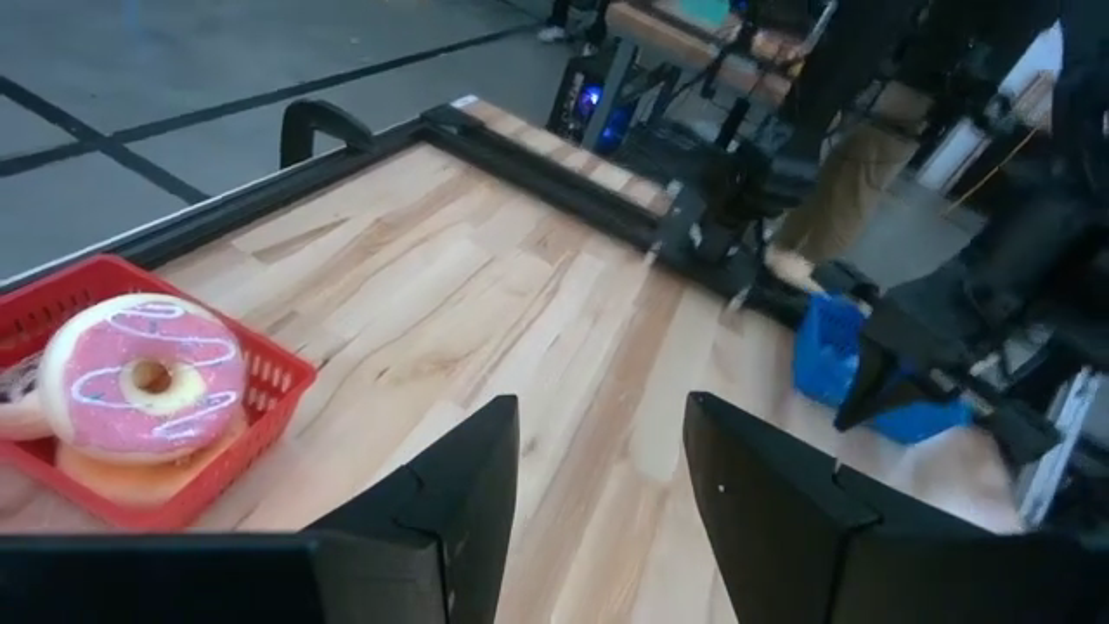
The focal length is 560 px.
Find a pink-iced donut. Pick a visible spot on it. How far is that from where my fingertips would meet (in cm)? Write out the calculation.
Where the fingertips would meet: pixel (610, 415), depth ≈ 11.0 cm
Pink-iced donut: pixel (144, 371), depth ≈ 26.3 cm
Forward = object depth − fingertip depth = 26.3 − 11.0 = 15.3 cm
Right of the fingertips ≈ -20.6 cm
Down from the fingertips ≈ 0.7 cm
Distance = √(forward² + right² + down²) = √(15.3² + (-20.6)² + 0.7²) = 25.7 cm
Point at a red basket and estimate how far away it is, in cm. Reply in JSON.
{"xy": [40, 305], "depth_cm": 30.1}
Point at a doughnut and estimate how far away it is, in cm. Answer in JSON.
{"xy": [136, 486], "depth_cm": 25.9}
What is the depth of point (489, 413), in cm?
9.5
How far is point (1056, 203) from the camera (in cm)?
33.7
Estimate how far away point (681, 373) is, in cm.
51.6
